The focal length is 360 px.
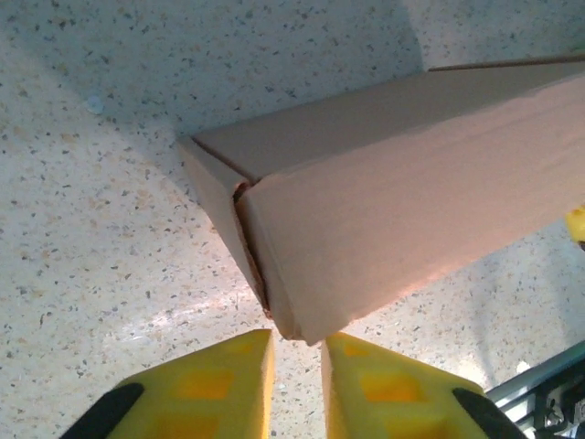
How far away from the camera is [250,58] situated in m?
0.175

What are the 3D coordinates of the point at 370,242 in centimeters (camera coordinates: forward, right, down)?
(8.6, 1.9, 0.6)

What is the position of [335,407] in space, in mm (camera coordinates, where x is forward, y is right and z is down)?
(68, 8, 36)

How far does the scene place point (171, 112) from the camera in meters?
0.168

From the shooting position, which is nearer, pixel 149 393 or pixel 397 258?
pixel 149 393

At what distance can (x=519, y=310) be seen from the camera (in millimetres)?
306

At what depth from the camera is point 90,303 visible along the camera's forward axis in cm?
17.4

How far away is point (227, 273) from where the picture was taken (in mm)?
197

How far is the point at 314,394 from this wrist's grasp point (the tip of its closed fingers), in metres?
0.173

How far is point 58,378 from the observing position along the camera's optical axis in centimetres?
17.7

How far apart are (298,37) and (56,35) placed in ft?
0.354

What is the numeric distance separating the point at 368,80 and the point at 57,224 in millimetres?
176

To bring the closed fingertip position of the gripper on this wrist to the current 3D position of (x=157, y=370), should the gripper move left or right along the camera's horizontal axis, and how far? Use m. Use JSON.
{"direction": "left", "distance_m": 0.027}

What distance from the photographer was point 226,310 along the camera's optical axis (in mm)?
203

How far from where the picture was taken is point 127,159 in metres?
0.165

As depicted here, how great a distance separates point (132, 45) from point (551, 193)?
0.565 feet

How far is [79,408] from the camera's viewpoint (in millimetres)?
185

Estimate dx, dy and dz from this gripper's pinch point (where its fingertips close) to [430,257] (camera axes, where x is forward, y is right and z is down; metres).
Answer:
(0.001, 0.035, -0.024)

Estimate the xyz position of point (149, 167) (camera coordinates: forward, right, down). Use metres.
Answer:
(0.170, -0.068, -0.024)

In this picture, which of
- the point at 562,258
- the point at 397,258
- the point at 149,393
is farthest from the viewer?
the point at 562,258

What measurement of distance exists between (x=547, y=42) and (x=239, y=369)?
0.298 meters

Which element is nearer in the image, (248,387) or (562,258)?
(248,387)

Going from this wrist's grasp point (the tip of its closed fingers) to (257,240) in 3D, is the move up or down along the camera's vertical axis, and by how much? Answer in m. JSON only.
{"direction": "up", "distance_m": 0.029}

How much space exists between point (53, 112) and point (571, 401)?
49.7cm

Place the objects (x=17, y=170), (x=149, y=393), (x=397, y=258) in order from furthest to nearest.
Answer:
(x=17, y=170)
(x=397, y=258)
(x=149, y=393)

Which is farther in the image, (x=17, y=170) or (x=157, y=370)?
(x=17, y=170)
